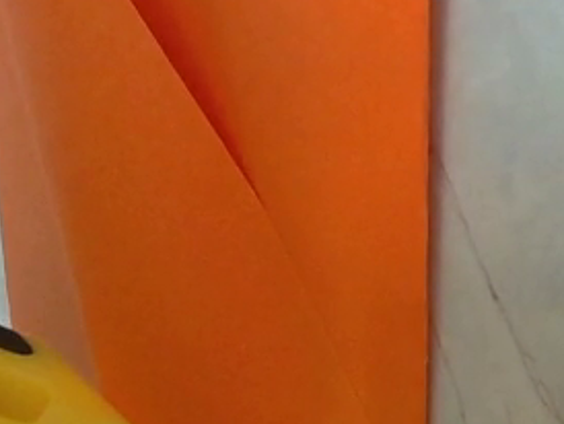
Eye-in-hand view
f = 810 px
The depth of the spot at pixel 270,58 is 8.5 centimeters.
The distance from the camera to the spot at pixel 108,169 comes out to 10.1 centimeters.
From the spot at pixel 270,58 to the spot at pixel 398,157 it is 1.9 centimeters.
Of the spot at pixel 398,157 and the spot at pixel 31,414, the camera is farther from the spot at pixel 31,414.
